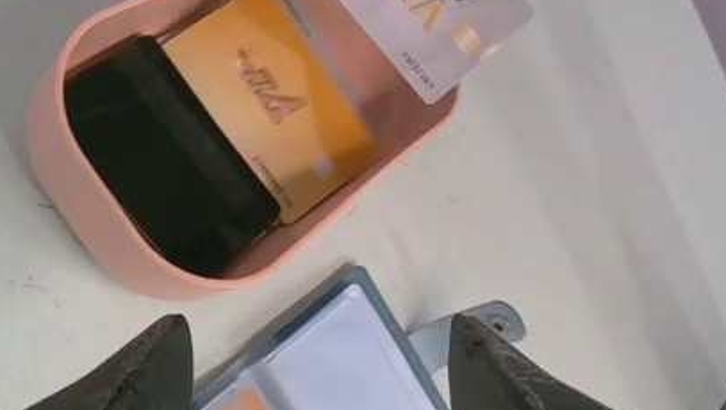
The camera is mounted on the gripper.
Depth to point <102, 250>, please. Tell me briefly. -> Depth: 24.5 centimetres.
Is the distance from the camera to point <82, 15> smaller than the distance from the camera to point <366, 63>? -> Yes
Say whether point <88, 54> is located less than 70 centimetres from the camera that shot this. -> Yes
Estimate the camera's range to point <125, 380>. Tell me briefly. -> Its depth is about 10.4 centimetres.
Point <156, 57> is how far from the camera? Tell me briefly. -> Point <156, 57> sits about 28.7 centimetres away.
